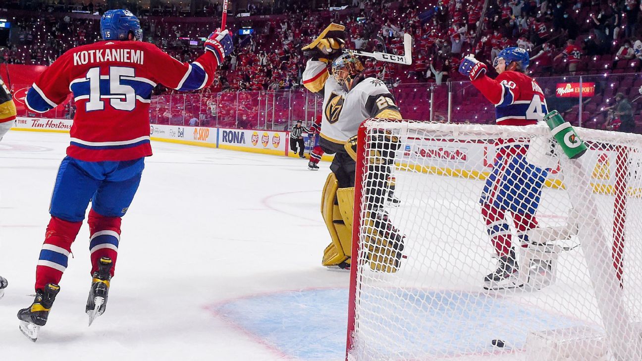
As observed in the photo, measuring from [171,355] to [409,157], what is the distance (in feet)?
3.21

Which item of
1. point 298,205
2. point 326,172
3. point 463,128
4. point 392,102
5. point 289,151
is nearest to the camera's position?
point 463,128

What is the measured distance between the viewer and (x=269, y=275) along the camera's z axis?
2973 millimetres

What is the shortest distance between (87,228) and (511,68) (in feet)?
8.97

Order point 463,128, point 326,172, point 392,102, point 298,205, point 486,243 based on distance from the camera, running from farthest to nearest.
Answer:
point 326,172, point 298,205, point 392,102, point 486,243, point 463,128

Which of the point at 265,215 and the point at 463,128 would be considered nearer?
the point at 463,128

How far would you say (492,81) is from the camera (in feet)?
9.77

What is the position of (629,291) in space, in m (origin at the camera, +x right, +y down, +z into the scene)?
(0.86, 0.31, 1.74)

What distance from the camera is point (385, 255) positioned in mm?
2432

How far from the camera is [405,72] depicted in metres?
13.2

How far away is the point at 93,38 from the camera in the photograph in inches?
1003

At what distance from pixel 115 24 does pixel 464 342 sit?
161 centimetres

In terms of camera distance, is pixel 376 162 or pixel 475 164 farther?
pixel 376 162

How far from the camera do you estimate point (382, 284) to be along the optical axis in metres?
2.64

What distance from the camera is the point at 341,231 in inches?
124

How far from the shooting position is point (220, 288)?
270 cm

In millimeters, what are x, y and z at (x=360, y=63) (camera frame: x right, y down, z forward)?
(204, -601, 3189)

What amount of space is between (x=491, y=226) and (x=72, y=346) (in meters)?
1.39

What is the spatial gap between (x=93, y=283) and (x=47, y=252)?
0.19 meters

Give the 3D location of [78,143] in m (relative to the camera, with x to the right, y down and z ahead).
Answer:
(-0.83, -0.13, 2.13)

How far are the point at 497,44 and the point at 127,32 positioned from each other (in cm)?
1020

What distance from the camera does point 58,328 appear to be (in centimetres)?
211

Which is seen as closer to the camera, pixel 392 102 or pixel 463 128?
pixel 463 128
